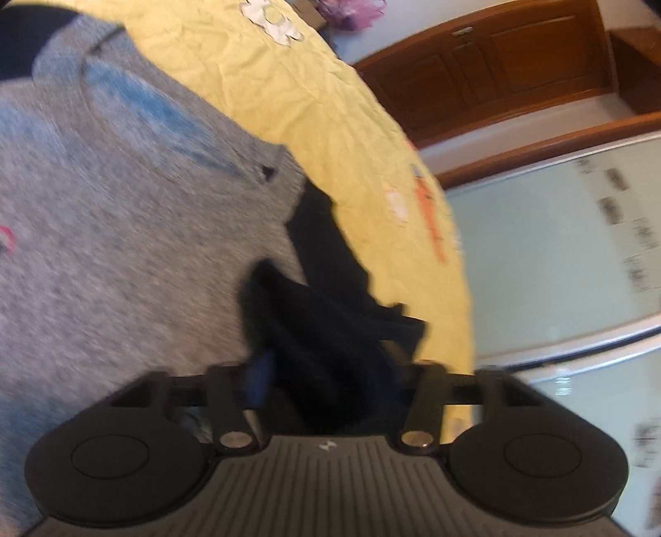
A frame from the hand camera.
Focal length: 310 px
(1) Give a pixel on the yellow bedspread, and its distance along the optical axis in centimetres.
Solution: 331,108, 30.3 centimetres
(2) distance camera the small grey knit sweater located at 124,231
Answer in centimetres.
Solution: approximately 11.2 centimetres
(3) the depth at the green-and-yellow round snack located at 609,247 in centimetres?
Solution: not in the image
